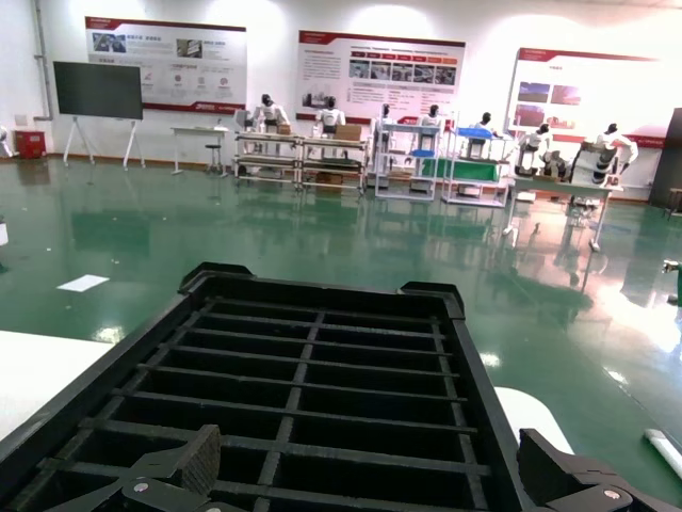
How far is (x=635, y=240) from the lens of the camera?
4667mm

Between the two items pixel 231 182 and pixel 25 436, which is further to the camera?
pixel 231 182

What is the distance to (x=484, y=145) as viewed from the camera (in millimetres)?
5687

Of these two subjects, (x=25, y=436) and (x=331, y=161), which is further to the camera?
(x=331, y=161)

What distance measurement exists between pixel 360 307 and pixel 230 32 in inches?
262.06

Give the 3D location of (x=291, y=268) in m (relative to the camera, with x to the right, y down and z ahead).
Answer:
(-0.383, 0.070, 3.100)

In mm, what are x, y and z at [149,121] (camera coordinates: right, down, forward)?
(-3008, -2140, 6445)

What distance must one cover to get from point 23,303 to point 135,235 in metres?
1.37

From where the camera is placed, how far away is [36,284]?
8.280ft

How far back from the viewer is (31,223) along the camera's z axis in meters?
3.62

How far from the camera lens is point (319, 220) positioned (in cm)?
440.9

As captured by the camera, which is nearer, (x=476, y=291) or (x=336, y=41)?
(x=476, y=291)

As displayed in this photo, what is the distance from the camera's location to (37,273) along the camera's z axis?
265.9cm

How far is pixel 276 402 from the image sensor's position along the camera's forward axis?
0.37 m

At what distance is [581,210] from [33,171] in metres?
7.65

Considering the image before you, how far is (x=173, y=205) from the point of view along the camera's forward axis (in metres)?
4.60

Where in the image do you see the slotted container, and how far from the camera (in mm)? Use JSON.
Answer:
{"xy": [321, 293], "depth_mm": 532}

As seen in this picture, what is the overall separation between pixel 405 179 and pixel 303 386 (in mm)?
5854
